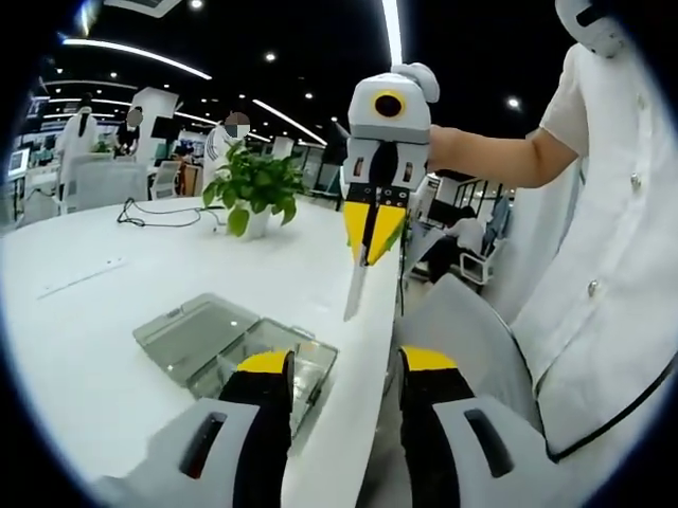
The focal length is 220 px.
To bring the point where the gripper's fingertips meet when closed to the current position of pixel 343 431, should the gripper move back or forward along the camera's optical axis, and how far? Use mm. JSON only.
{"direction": "forward", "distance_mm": 81}

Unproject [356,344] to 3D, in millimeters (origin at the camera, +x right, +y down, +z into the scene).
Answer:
(22, 159, 365)

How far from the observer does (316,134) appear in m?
5.129

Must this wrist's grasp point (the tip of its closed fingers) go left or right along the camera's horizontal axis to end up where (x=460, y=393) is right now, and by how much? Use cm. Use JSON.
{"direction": "right", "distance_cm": 3.9}

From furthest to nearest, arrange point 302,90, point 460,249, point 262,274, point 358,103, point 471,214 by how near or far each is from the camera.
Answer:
point 302,90 > point 471,214 > point 460,249 > point 262,274 > point 358,103

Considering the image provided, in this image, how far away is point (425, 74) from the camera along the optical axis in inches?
5.86

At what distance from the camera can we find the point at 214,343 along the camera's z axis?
23.5 cm

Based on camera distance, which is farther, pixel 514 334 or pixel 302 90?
pixel 302 90

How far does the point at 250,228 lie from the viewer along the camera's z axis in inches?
26.68

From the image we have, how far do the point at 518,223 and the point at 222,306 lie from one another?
9.217 ft

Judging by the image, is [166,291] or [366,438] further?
[166,291]

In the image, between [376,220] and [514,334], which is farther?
[514,334]

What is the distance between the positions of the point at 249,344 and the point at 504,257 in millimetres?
2734

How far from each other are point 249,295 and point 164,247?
311mm

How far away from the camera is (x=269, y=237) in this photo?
2.539 ft

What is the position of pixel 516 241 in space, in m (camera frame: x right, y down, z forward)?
(1.936, -0.123, 1.957)

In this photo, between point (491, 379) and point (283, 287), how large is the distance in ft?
1.410

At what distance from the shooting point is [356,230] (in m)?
0.164

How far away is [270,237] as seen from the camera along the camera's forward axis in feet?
2.557

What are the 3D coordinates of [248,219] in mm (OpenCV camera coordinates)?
(-296, -103, 645)

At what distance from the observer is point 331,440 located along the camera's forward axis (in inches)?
7.09

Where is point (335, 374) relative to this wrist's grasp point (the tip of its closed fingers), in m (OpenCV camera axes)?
(-0.016, 0.116, 0.171)

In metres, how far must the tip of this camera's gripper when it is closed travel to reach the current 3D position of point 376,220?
0.098

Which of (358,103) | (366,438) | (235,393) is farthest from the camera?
(366,438)

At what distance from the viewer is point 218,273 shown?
0.444 meters

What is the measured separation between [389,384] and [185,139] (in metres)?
5.805

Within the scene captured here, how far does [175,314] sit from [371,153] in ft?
1.079
